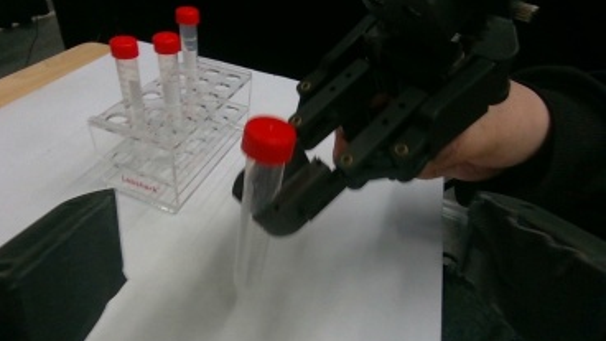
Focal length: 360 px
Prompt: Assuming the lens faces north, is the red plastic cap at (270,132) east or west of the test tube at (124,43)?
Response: East

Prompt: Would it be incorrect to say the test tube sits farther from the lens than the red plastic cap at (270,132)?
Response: No

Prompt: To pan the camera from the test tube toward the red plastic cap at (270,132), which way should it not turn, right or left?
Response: Left

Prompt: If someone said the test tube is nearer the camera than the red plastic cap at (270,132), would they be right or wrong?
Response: Wrong

